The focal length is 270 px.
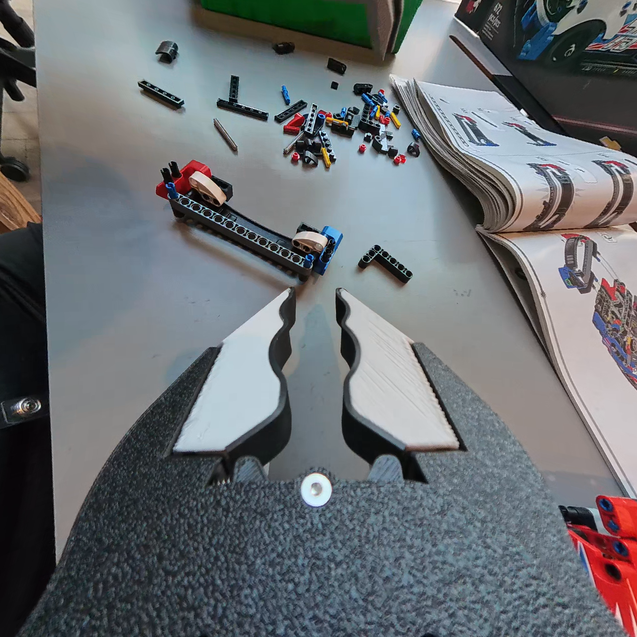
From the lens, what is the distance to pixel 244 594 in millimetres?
40

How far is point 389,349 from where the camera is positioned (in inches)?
3.67

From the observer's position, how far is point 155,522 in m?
0.047

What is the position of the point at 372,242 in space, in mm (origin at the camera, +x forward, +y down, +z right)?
(225, -64, 45)

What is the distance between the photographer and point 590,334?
0.224 m

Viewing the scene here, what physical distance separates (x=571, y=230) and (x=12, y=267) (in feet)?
1.706

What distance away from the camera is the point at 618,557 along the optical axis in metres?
0.118

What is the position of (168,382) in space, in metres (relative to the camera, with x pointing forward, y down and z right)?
(0.147, 0.035, -0.083)

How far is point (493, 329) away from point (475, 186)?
0.142 m

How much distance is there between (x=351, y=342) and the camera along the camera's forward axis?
100 millimetres

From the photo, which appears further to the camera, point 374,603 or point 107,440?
point 107,440

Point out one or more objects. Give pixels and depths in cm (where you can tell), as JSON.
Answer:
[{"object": "open instruction booklet", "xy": [534, 186], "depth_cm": 22.7}, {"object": "grey table", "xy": [138, 327], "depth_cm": 15.6}, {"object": "black L-shaped beam", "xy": [384, 262], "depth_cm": 21.2}, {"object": "long beam assembly", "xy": [248, 224]}]

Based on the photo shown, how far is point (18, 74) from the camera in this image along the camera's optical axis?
0.891 meters

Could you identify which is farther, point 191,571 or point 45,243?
point 45,243

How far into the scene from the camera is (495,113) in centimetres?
37.0

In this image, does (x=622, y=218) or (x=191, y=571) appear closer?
(x=191, y=571)

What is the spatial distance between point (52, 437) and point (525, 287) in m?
0.338

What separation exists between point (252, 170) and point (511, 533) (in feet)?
0.863
